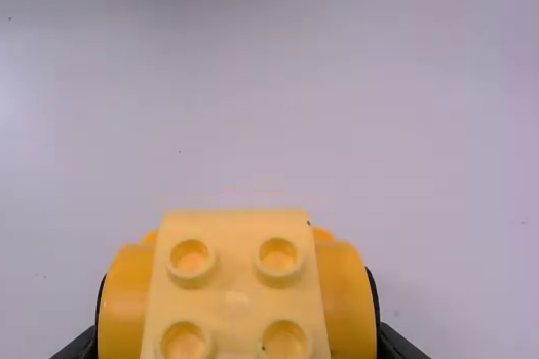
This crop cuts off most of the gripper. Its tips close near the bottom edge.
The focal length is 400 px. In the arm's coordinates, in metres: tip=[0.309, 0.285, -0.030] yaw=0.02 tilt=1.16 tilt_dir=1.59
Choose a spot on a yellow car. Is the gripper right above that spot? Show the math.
Yellow car: at (237, 304)
Going straight down, the gripper lands at: (240, 348)
Offset right in the picture ~ -0.001 m
Offset up in the picture ~ -0.003 m
Picture right, in the arm's axes = (cos(yaw), sin(yaw)) = (cos(0.02), sin(0.02)) = (1.000, 0.020)
Picture up, in the arm's axes = (-sin(yaw), cos(yaw)) = (-0.020, 1.000)
Move = offset right * picture right + offset up * picture up = -0.001 * (1.000, 0.020) + (-0.003) * (-0.020, 1.000) = (-0.001, -0.003) m
Goal = tip + move = (0.309, 0.285) + (-0.001, -0.003) = (0.308, 0.282) m
Distance to move = sqrt((-0.001)**2 + (-0.003)**2) = 0.003 m
Lined up (within 0.02 m)? 0.003 < 0.02, so yes
